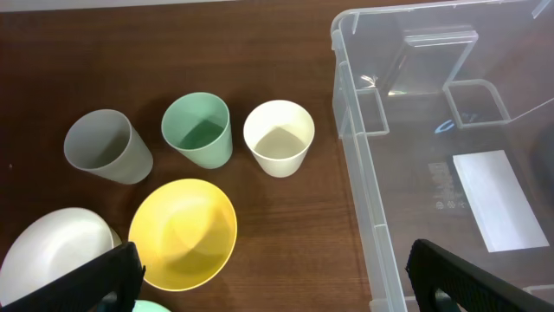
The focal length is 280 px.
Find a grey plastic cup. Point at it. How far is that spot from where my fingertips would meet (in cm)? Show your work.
Where the fingertips would meet: at (275, 256), depth ≈ 9.5 cm
Grey plastic cup: at (106, 152), depth ≈ 36.0 cm
Forward = object depth - fingertip depth = 36.0 - 9.5 = 26.5 cm
Right of the fingertips ≈ -22.0 cm
Down from the fingertips ≈ -4.0 cm
Distance = √(forward² + right² + down²) = √(26.5² + (-22.0)² + (-4.0)²) = 34.7 cm
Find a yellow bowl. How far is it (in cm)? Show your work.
Position in the image: (183, 224)
Edges: (166, 185), (204, 282)
Size in the image = √((204 - 166)² + (282 - 185)²) = 104 px
True size ≈ 11.8 cm
Depth = focal length · true size / size in the image = 280 · 11.8 / 104 = 31.8 cm
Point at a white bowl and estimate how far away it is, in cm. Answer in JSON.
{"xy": [70, 237], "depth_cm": 33.9}
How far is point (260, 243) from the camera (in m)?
0.343
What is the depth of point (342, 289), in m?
0.319
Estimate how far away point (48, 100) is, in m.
0.442
